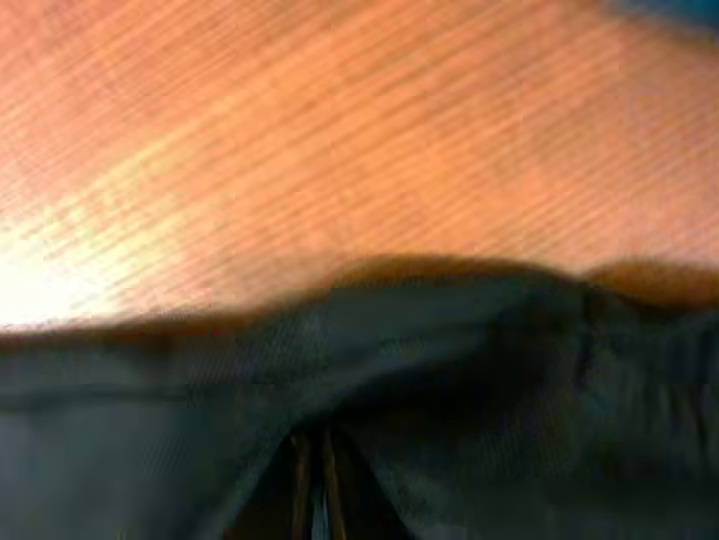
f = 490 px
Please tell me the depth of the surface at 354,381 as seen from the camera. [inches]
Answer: 3.8 inches
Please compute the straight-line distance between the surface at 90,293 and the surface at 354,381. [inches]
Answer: 2.3 inches
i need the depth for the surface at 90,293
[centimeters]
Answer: 9.7 centimeters
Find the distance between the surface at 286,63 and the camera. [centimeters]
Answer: 9.4 centimeters
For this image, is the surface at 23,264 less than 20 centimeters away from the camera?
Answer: Yes
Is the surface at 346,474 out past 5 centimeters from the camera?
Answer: Yes
